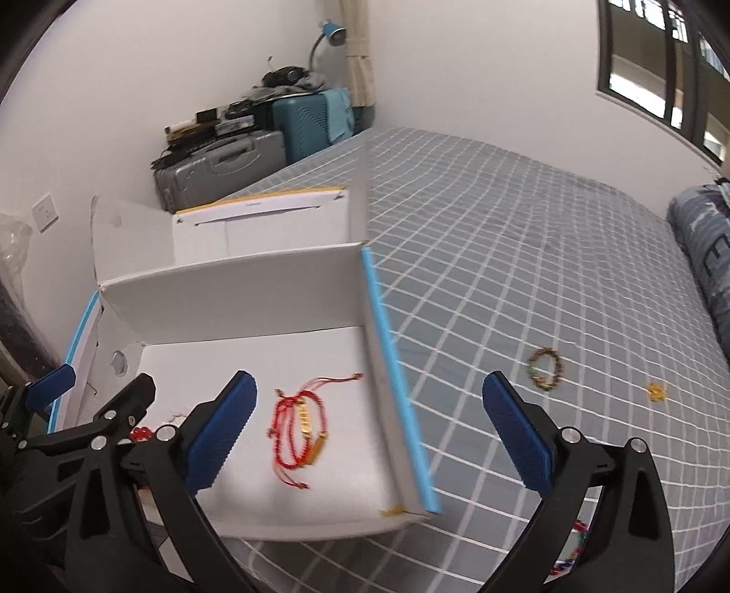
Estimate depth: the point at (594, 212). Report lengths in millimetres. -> 671
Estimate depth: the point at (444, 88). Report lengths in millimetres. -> 904
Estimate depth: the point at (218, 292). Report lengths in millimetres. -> 267
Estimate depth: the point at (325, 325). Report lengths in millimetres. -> 331
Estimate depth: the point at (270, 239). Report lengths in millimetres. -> 462
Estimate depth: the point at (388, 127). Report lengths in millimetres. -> 1114
